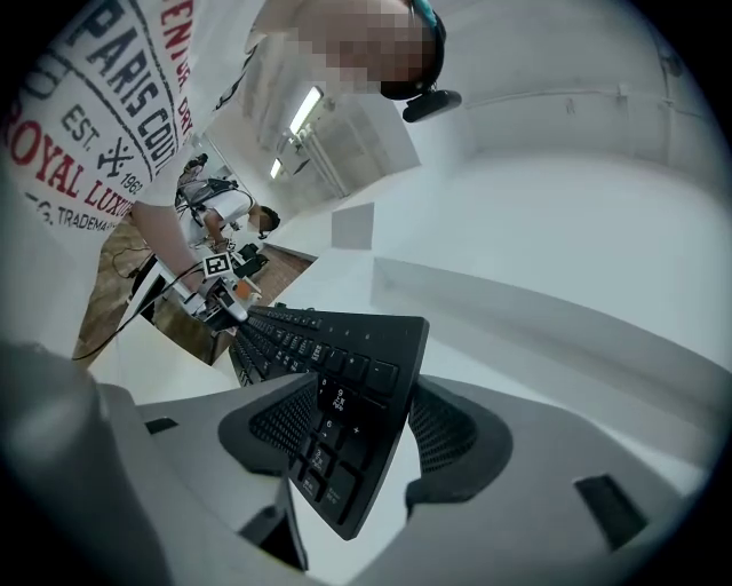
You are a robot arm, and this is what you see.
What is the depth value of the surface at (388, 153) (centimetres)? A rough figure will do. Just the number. 95
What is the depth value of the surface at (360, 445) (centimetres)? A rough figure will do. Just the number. 9
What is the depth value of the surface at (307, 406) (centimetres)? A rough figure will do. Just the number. 10
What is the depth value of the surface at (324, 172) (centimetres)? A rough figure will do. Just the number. 250
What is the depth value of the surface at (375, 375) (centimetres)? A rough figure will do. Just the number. 10
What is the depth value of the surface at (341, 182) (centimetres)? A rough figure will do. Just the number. 264
